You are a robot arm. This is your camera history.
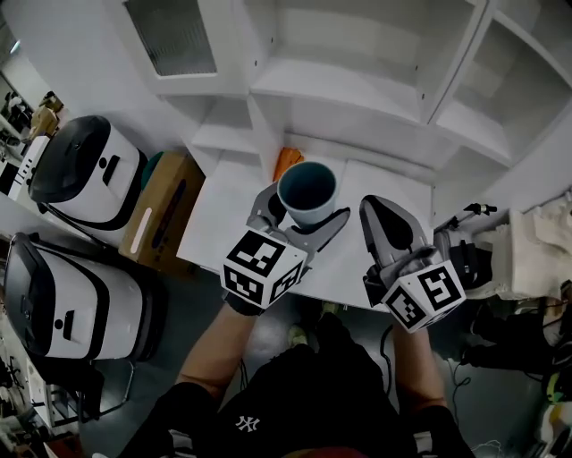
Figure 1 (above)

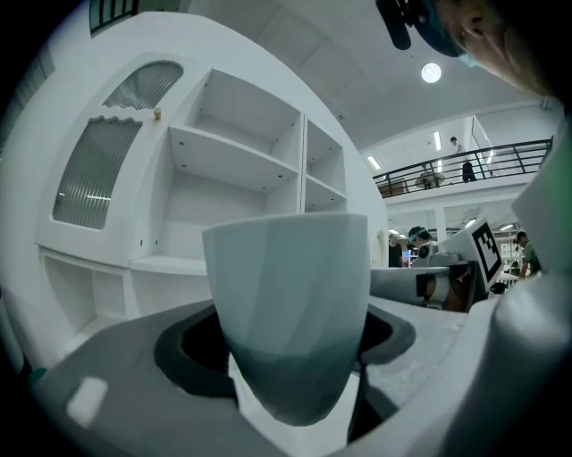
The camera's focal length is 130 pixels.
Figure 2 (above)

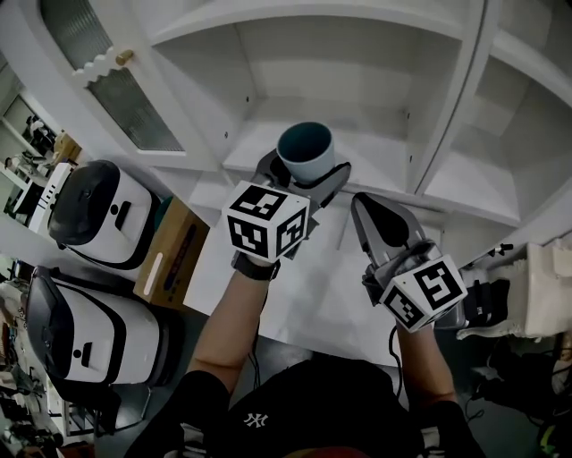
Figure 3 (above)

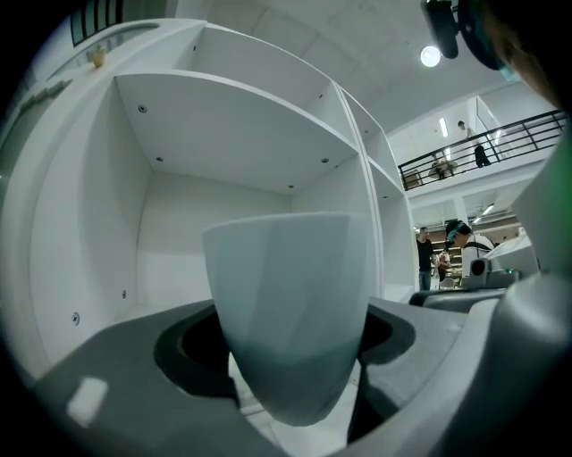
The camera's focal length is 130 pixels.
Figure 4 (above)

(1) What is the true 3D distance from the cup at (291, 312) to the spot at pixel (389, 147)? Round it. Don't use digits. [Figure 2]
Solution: four hundred eighty-three centimetres
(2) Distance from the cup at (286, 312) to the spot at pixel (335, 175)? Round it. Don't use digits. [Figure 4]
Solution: twenty-eight centimetres
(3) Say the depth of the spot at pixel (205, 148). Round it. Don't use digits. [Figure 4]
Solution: twenty centimetres
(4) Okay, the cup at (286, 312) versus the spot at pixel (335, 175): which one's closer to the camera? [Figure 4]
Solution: the cup at (286, 312)
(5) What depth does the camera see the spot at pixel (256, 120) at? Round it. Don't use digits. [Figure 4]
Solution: fifteen centimetres
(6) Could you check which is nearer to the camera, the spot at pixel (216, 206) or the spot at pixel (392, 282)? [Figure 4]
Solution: the spot at pixel (216, 206)
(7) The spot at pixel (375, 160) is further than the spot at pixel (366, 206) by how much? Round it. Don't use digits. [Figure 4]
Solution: twenty-four centimetres
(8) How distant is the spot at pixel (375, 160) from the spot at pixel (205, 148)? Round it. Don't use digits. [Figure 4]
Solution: fifty-seven centimetres
